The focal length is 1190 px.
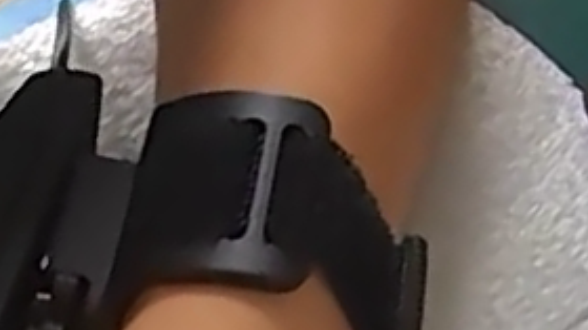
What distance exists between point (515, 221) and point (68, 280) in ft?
0.324

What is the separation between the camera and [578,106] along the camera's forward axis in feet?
0.894

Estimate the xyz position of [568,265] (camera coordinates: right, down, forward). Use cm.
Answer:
(5.7, 2.1, 24.7)

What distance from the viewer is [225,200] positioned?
0.185 meters

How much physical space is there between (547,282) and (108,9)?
0.125 m

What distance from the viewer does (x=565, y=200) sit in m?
0.256

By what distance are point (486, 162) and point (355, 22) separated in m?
0.055

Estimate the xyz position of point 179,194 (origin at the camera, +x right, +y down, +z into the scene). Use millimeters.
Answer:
(-18, 5, 188)

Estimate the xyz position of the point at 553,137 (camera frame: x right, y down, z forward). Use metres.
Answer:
(0.059, -0.006, 0.268)

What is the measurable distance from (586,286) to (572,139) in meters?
0.039

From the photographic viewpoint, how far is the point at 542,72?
0.915 ft

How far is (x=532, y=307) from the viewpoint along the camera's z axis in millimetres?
242

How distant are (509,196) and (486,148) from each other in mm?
14

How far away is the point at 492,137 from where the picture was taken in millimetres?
266

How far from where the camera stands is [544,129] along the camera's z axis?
0.881ft

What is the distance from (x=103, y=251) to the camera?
207 mm

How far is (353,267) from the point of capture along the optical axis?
19.6 centimetres
